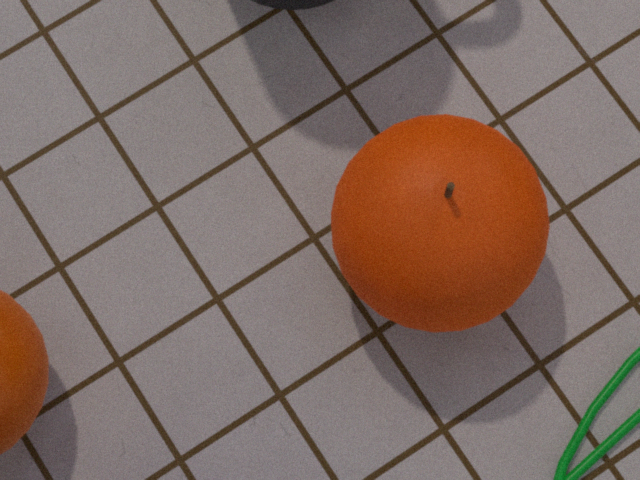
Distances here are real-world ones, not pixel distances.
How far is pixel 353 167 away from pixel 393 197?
0.083 ft

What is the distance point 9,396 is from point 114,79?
0.142 m

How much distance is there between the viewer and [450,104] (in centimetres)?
51.1

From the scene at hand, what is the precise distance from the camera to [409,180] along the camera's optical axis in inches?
16.99

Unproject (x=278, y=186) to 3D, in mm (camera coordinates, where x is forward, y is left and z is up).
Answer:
(503, 16, 20)

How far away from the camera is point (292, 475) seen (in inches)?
18.71

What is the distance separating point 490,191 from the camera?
431 mm

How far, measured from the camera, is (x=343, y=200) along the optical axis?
447 millimetres

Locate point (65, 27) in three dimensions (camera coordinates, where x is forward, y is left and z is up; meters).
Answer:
(0.520, 0.101, 0.084)

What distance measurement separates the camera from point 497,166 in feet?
1.429

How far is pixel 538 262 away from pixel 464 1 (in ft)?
0.415

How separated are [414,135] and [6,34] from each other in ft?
0.590

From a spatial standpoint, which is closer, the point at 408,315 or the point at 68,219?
the point at 408,315

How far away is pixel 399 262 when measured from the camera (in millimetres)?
431

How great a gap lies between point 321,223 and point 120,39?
0.358ft

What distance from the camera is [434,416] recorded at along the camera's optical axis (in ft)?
1.576

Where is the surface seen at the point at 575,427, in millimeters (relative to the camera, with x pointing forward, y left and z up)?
(479, -93, -68)

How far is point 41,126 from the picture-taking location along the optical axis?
509 mm

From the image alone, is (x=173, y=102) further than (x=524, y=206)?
Yes

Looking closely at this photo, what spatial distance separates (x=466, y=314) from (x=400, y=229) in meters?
0.038
